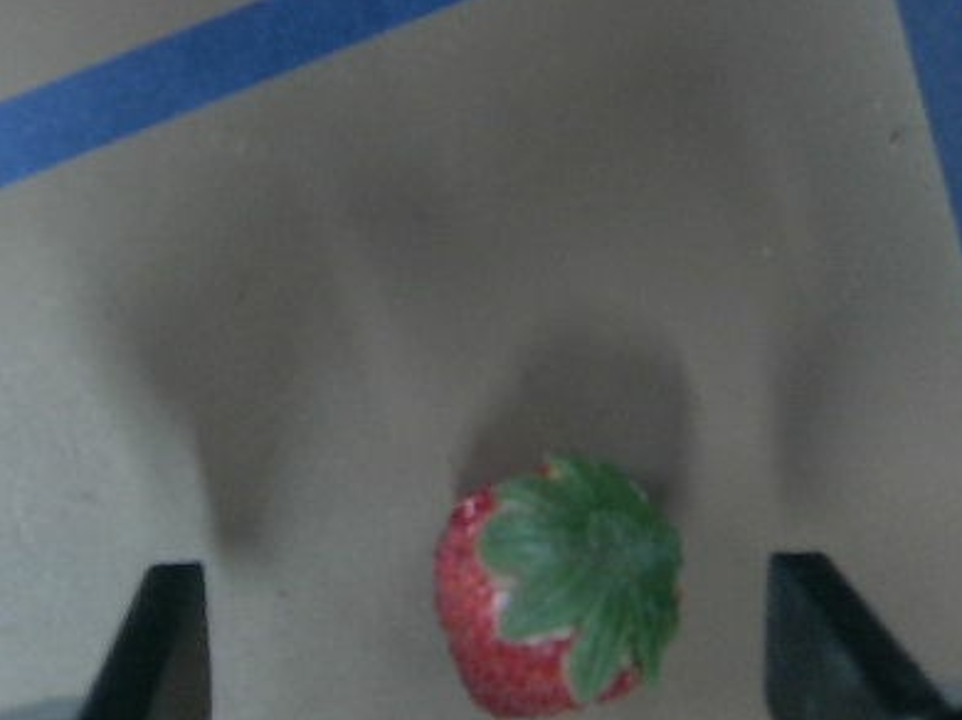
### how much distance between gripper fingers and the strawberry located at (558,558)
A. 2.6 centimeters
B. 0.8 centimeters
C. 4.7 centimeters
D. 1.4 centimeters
A

